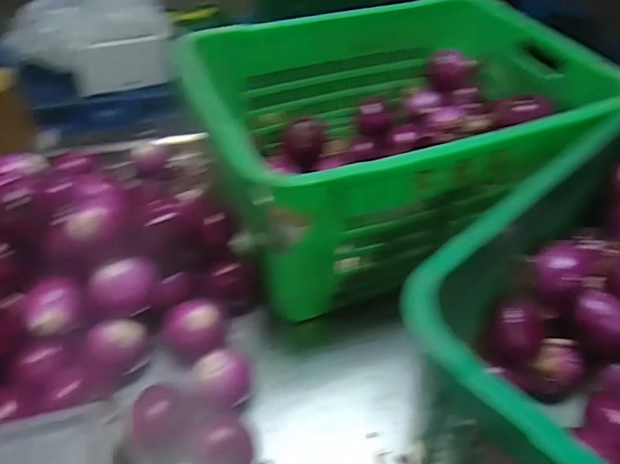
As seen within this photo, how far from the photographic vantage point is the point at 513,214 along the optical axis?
474 mm

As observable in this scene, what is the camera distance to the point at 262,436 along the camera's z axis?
0.656 metres

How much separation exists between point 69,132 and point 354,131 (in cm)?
161.5

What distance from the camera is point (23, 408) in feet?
1.961

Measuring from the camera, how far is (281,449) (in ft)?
2.106

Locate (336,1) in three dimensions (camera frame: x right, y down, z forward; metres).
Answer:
(0.119, -1.014, 2.221)

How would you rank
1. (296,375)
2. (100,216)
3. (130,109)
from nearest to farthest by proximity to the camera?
(100,216) → (296,375) → (130,109)

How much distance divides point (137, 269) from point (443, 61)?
64.6cm

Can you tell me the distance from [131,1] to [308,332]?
2010 mm

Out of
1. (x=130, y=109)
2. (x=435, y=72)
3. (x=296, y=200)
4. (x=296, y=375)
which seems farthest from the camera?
(x=130, y=109)

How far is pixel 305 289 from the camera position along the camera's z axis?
66.5 centimetres

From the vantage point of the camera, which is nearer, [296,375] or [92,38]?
[296,375]

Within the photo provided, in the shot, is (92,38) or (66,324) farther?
(92,38)

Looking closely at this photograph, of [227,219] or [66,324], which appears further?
[227,219]

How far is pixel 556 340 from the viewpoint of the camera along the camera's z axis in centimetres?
60.0

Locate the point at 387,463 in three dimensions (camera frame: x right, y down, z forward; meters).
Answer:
(0.092, 0.274, 0.583)

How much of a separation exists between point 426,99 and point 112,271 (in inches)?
25.28

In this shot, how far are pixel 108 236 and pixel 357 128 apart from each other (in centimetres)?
48.2

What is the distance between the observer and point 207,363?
0.627m

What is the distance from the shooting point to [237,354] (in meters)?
0.640

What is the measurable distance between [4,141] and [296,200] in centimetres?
188.4

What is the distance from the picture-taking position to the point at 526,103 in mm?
781

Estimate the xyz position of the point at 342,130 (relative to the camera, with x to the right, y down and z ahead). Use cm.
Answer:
(6.0, -18.4, 91.2)
